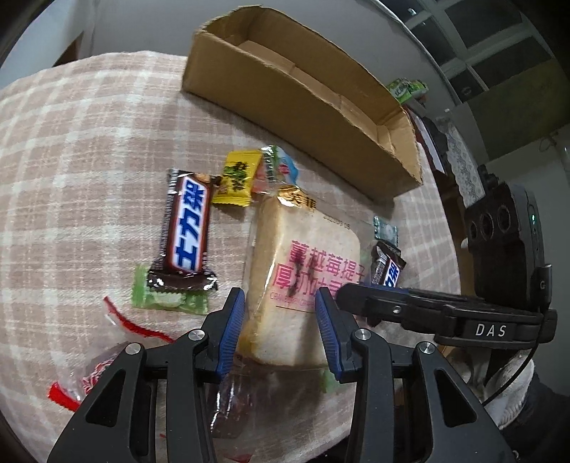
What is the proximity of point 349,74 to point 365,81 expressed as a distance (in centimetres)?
2.6

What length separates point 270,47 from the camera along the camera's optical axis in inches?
8.54

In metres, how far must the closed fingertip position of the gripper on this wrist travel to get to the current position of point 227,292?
0.035

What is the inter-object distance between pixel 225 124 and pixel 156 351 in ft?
0.562

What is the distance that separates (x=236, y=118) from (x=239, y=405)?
0.227 m

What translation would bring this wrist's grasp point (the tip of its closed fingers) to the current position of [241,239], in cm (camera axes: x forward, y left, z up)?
(2.0, 2.7, 3.3)

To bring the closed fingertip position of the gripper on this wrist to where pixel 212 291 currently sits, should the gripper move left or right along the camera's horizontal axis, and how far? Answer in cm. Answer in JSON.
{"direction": "left", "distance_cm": 4.3}

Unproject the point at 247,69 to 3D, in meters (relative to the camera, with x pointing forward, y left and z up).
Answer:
(0.123, 0.024, 0.120)

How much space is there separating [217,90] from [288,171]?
0.093m

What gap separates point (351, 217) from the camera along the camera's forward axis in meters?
0.214

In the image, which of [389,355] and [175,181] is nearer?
[389,355]

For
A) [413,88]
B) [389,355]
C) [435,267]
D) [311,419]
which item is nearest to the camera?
[389,355]

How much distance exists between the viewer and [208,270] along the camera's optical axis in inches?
4.80

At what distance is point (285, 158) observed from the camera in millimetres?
162

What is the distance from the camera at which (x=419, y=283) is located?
0.846 feet

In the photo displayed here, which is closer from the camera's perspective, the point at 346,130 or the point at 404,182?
the point at 346,130

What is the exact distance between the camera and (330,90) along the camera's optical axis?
26.1 cm

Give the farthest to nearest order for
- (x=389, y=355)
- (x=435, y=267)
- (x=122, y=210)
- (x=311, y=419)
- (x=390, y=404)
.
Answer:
(x=435, y=267), (x=311, y=419), (x=122, y=210), (x=389, y=355), (x=390, y=404)

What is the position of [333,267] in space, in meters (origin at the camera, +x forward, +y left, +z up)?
(0.140, -0.035, -0.020)

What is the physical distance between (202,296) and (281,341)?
5.5 centimetres

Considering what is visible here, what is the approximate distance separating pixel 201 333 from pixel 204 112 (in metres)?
0.169

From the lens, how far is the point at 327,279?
13.5cm

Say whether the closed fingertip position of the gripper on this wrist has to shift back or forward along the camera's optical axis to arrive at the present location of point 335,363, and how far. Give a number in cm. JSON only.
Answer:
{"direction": "back", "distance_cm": 6.0}

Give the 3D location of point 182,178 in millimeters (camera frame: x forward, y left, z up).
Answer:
(117, 58, 34)

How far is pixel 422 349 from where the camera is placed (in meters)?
0.062

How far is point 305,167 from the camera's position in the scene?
198mm

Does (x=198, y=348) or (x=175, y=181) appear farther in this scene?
(x=175, y=181)
